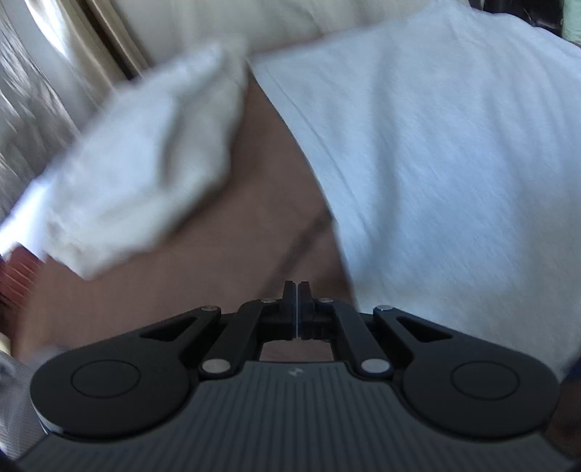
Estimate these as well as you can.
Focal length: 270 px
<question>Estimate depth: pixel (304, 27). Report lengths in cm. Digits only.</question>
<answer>56.0</answer>
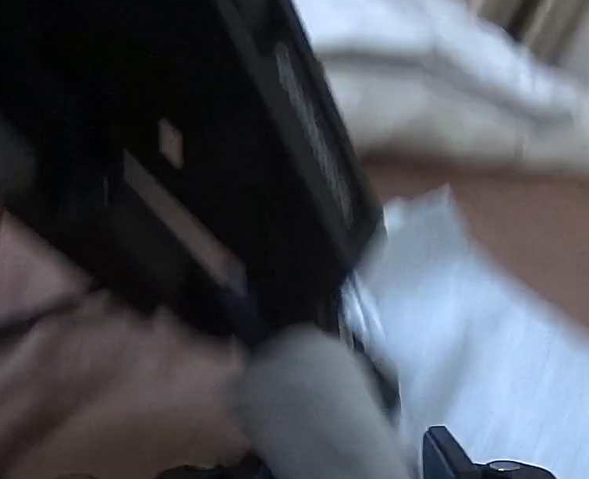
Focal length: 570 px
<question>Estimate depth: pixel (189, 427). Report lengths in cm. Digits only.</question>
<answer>18.3</answer>
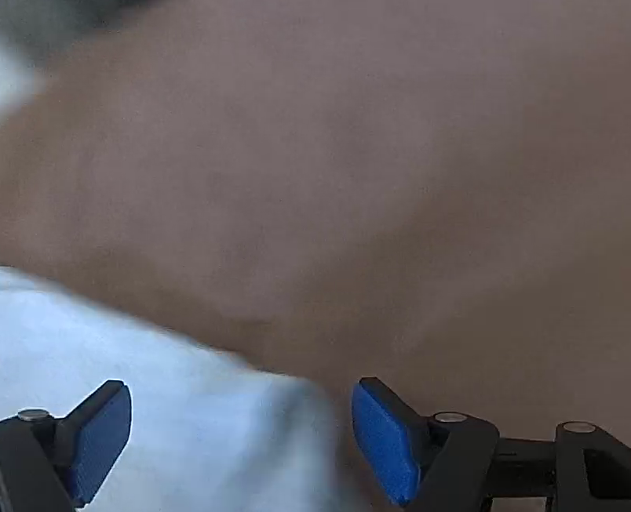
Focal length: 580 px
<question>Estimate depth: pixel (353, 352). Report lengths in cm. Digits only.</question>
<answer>20.1</answer>
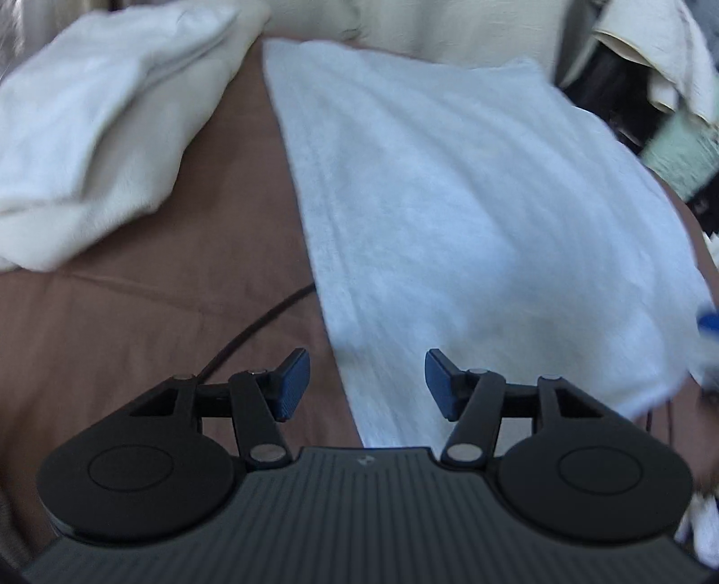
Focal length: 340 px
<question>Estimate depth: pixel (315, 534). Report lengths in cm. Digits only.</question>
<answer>4.2</answer>
